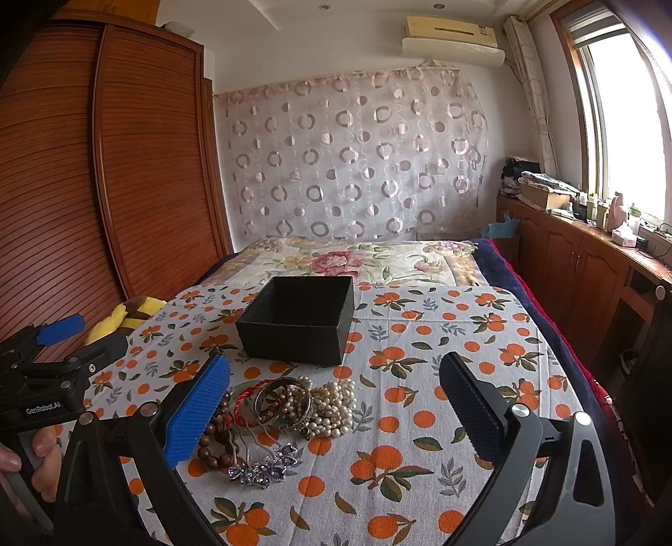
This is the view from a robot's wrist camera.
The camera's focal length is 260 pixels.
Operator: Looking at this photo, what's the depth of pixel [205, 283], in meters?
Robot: 1.049 m
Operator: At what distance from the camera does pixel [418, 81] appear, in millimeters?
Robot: 1544 mm
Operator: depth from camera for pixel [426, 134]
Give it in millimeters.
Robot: 1747 mm
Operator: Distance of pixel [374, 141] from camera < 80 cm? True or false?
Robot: false
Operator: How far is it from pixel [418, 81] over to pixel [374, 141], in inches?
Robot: 26.9 in
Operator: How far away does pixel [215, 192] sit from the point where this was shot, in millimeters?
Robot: 1322 mm
